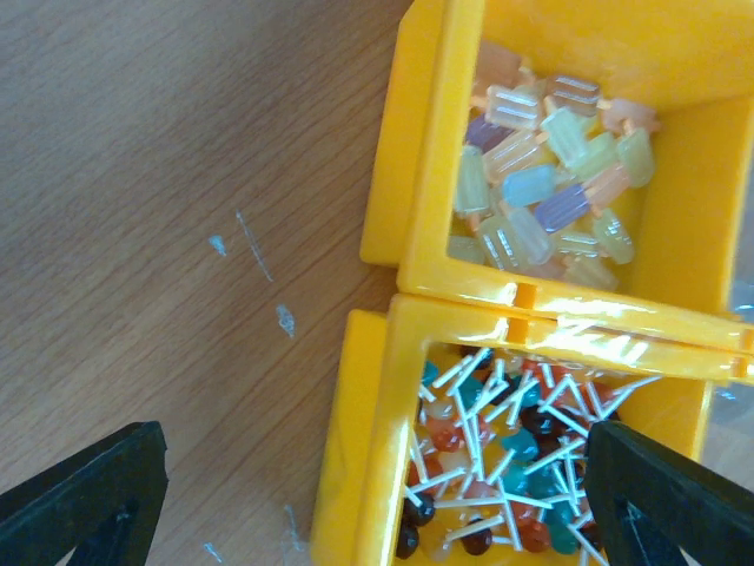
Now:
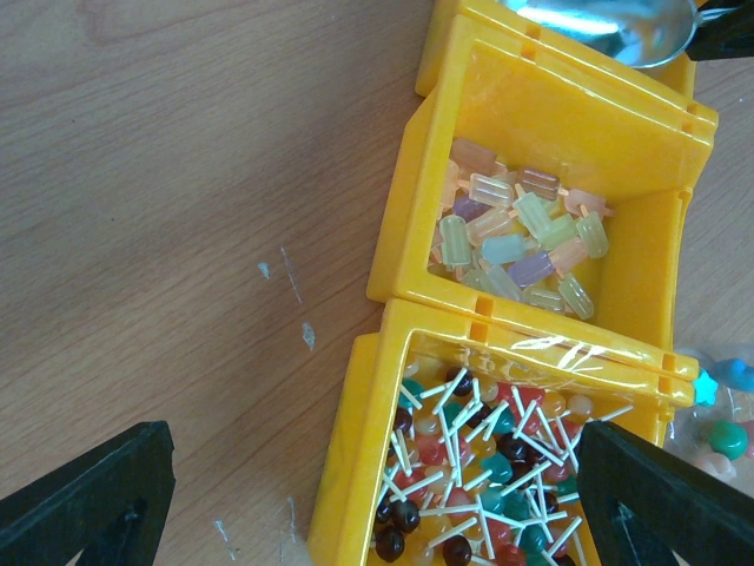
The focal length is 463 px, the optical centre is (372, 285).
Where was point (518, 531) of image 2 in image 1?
[543, 508]
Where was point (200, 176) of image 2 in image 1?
[110, 126]
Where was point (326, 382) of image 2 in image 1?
[314, 373]
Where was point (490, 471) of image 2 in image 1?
[513, 450]
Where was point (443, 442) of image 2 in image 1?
[460, 426]
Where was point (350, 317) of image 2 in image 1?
[335, 291]
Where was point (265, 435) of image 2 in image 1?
[248, 444]
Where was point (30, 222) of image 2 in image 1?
out of view
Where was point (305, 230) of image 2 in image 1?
[265, 185]
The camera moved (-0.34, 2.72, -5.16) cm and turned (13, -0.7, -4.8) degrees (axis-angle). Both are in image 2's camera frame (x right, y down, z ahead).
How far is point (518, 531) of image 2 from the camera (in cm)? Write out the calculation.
Match in image 1: (543, 508)
Lens distortion: small
Corrected for the turn = (543, 508) rotated by (-13, 0.7, 4.8) degrees = (550, 675)
Parallax in y = 675 - 531 = 144 px
Pixels from centre = 675 - 285 = 390 px
Depth = (focal length · move down - pixels from centre · move ahead) / parallax = (463 · 2.72 - 390 · (-5.16)) / 144 = (1259.36 - (-2012.4)) / 144 = 3271.76 / 144 = 22.7 cm
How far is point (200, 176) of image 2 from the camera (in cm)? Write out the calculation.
Match in image 1: (110, 126)
Lens distortion: small
Corrected for the turn = (110, 126) rotated by (-13, 0.7, 4.8) degrees = (140, 218)
Parallax in x = 140 - 200 = -60 px
Pixels from centre = 140 - 372 = -232 px
Depth = (focal length · move right - pixels from centre · move ahead) / parallax = (463 · (-0.34) - (-232) · (-5.16)) / (-60) = (-157.42 - 1197.12) / (-60) = -1354.54 / (-60) = 22.6 cm
